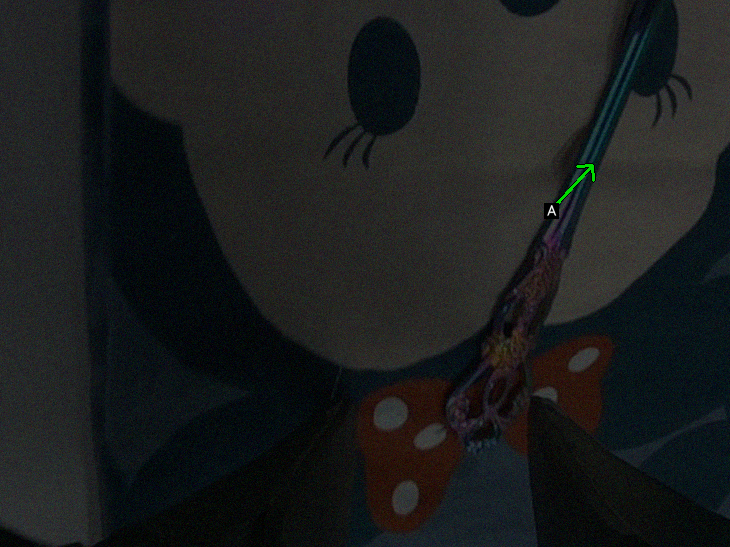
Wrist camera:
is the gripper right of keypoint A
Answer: no
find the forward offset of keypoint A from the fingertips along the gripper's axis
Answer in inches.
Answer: 1.2 inches
